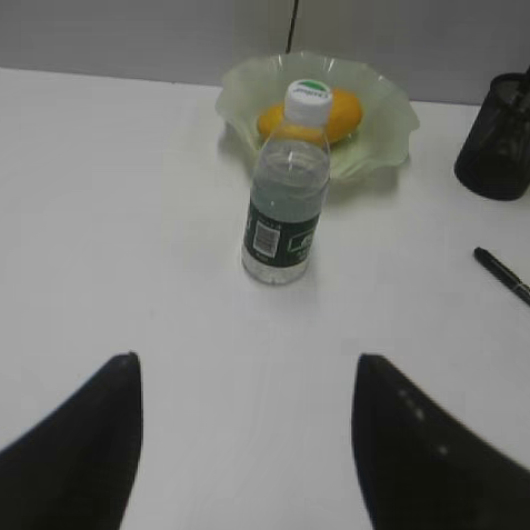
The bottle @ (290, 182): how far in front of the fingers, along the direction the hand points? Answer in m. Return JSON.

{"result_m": 0.276}

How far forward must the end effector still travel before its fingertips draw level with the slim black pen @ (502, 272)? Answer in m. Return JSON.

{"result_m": 0.345}

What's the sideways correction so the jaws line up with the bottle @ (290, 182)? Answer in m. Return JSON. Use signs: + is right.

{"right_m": 0.035}

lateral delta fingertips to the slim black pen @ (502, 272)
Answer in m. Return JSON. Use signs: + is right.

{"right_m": 0.230}

